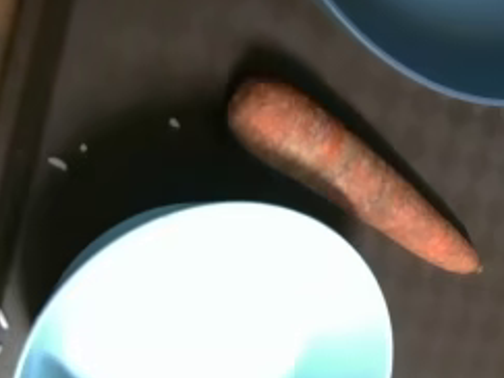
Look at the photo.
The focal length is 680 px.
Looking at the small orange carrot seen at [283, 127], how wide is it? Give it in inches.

around 0.8 inches

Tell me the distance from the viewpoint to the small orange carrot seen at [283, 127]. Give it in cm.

around 21.9 centimeters

